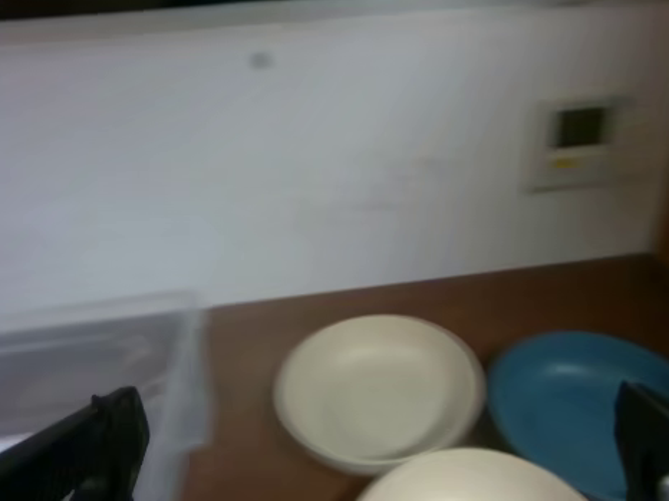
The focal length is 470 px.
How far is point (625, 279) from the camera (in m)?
0.69
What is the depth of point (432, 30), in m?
0.55
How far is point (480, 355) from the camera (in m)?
0.57
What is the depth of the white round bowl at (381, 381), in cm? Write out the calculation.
Physical size: about 21.2 cm
Edges: (283, 426), (472, 355)
Size in the image = sqrt((472 - 283)^2 + (426 - 355)^2) = 202 px
Depth = focal length * physical size / size in the image = 470 * 21.2 / 202 = 49.3 cm
